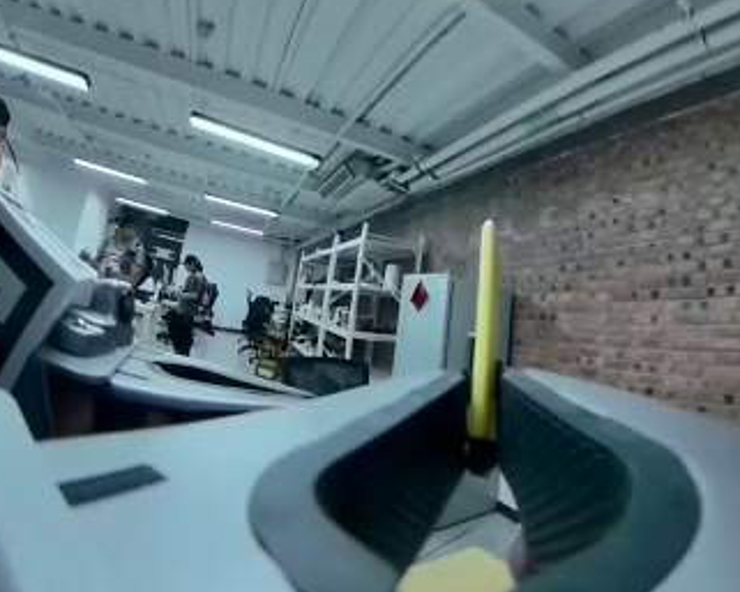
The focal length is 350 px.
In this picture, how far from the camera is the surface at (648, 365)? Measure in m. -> Close to 1.278 m.
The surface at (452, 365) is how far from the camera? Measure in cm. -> The depth is 188.4 cm.
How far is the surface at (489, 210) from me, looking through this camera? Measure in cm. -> Depth: 243.1 cm.
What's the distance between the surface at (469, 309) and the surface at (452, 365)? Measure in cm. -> About 31.5 cm, straight-line.
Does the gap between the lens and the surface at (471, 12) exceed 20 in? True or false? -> true
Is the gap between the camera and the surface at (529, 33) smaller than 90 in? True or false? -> true
